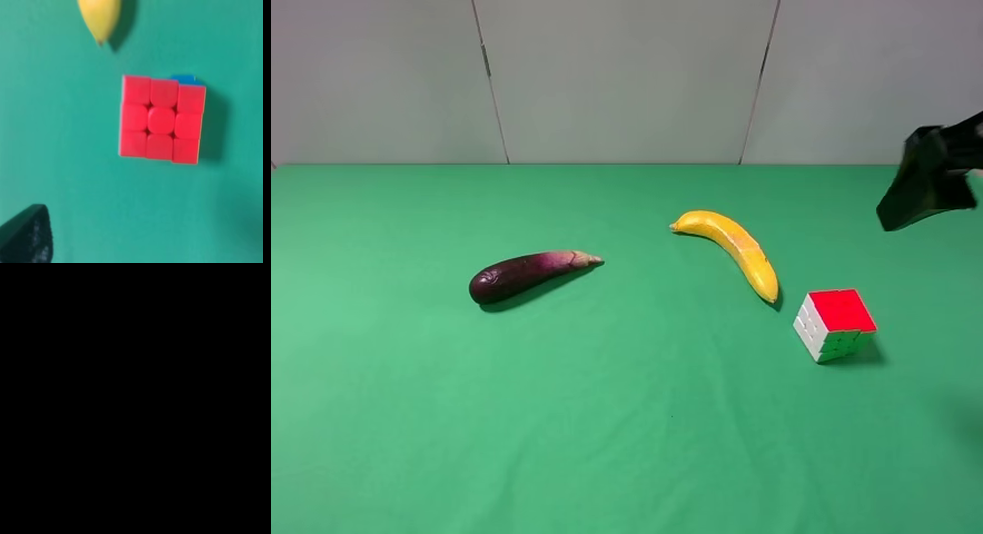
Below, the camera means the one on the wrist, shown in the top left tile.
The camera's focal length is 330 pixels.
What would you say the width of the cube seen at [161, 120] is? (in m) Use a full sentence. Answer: The cube seen at [161, 120] is approximately 0.059 metres in width.
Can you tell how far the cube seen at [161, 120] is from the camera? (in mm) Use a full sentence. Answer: The distance between the lens and the cube seen at [161, 120] is 240 millimetres.
